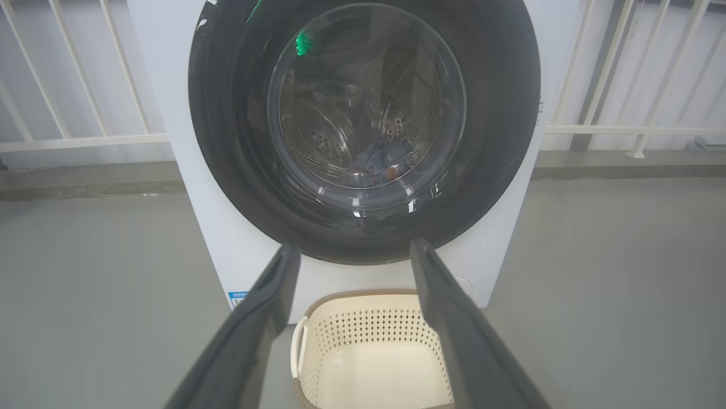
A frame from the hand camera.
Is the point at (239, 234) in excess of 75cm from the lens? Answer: nope
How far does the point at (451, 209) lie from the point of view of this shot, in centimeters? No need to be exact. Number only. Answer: 44
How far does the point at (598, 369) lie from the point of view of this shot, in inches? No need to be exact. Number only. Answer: 20
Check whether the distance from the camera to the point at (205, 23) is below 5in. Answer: nope
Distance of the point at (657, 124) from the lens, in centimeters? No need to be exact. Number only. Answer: 118
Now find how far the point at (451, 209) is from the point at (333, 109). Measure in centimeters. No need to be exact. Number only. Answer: 24
